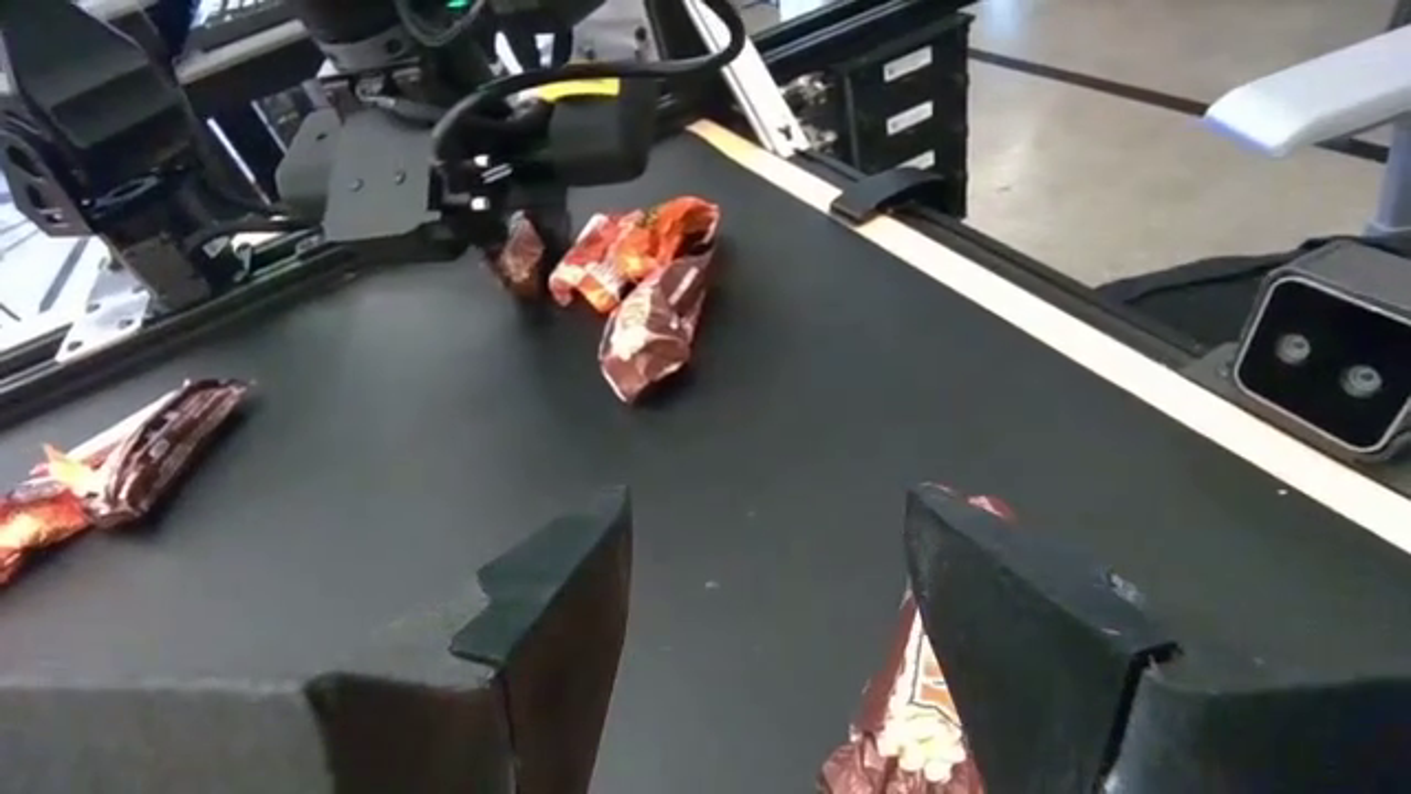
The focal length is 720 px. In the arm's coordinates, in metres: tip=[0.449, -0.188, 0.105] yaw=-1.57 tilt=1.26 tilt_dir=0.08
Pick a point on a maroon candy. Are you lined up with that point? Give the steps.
Maroon candy: at (902, 720)
Going straight down, the gripper lands: below the picture
Offset right in the picture ≈ 0.014 m
Offset up in the picture ≈ 0.014 m
Picture right, in the arm's axes = (cos(yaw), sin(yaw)) = (cos(-1.57), sin(-1.57)) = (0.001, -1.000)
Picture up, in the arm's axes = (-sin(yaw), cos(yaw)) = (1.000, 0.001)
Move = offset right × picture right + offset up × picture up = 0.014 × (0.001, -1.000) + 0.014 × (1.000, 0.001) = (0.014, -0.014) m
New position = tip + move = (0.449, -0.188) + (0.014, -0.014) = (0.463, -0.202) m
Distance to move = √(0.014² + (-0.014)²) = 0.01980 m
Lined up (within 0.02 m)? 0.01980 < 0.02, so yes
